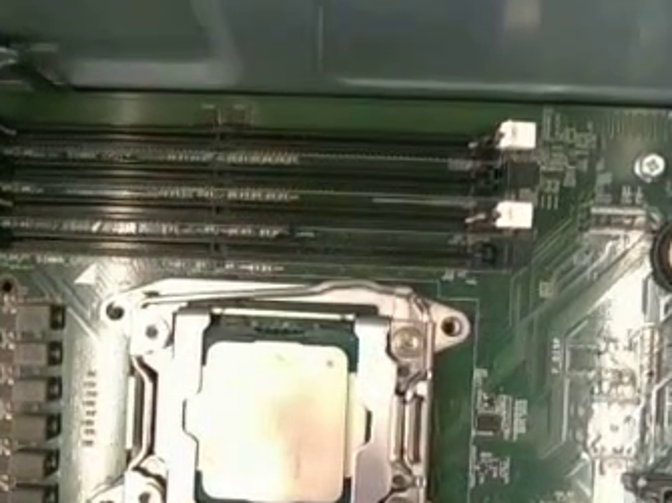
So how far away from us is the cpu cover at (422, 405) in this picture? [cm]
21.3cm.

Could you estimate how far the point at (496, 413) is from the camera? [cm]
21.9cm.

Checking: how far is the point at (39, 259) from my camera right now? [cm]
22.2cm.

